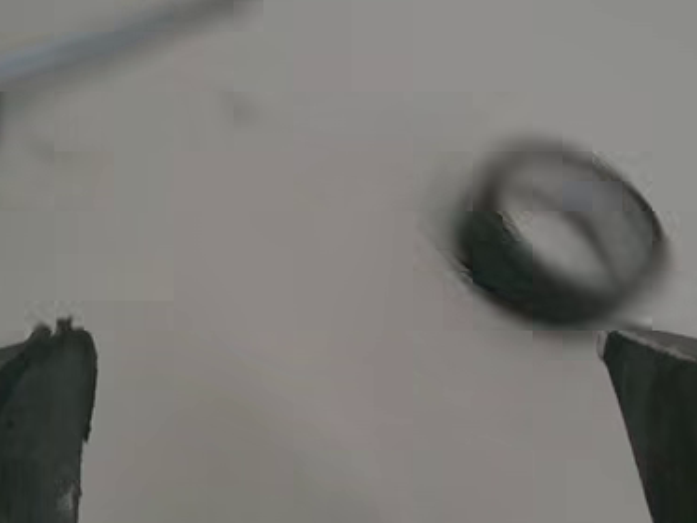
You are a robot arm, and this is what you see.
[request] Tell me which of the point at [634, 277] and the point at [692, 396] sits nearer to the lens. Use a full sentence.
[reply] Of the point at [634, 277] and the point at [692, 396], the one in front from the camera's view is the point at [692, 396].
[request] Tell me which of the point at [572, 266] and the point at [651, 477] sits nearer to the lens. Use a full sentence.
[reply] Of the point at [572, 266] and the point at [651, 477], the one in front from the camera's view is the point at [651, 477].
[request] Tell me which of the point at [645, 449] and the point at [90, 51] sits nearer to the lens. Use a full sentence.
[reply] Of the point at [645, 449] and the point at [90, 51], the one in front from the camera's view is the point at [645, 449].
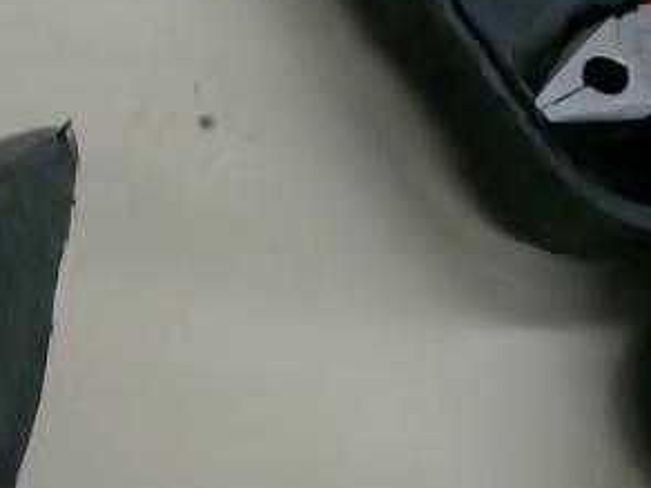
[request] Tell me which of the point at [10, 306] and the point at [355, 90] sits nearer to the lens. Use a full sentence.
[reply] Of the point at [10, 306] and the point at [355, 90], the one in front from the camera's view is the point at [10, 306].
